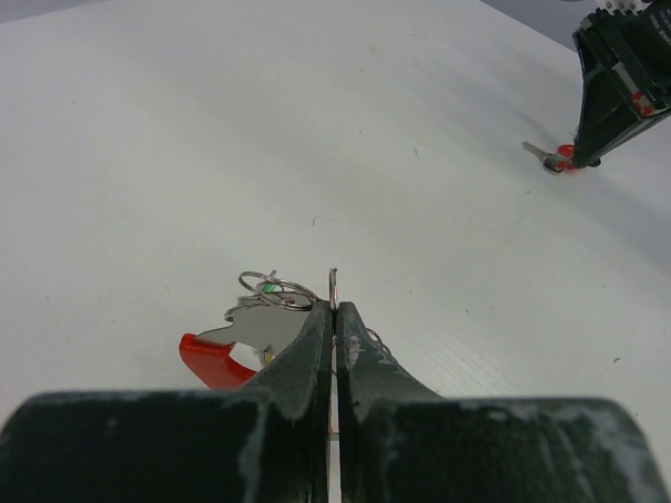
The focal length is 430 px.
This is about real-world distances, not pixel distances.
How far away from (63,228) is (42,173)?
0.062 m

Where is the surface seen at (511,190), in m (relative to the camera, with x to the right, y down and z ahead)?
(0.166, -0.058, 0.403)

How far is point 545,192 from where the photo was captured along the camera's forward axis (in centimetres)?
40.8

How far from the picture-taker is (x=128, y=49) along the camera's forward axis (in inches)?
17.73

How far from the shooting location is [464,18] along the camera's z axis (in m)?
0.608

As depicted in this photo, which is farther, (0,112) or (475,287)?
(0,112)

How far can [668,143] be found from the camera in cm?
49.2

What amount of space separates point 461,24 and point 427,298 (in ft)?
1.494

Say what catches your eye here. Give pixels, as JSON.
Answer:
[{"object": "keyring", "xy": [333, 280]}]

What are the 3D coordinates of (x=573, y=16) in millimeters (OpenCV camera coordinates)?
(344, -340, 615)

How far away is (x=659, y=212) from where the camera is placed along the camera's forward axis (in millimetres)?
416

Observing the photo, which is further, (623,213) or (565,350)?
(623,213)

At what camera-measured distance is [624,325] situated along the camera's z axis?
0.329 meters

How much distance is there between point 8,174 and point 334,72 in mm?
321

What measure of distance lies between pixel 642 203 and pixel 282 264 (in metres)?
0.363

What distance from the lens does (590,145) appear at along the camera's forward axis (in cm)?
39.1

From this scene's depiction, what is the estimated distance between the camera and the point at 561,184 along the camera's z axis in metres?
0.419

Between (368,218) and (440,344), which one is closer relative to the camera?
(440,344)
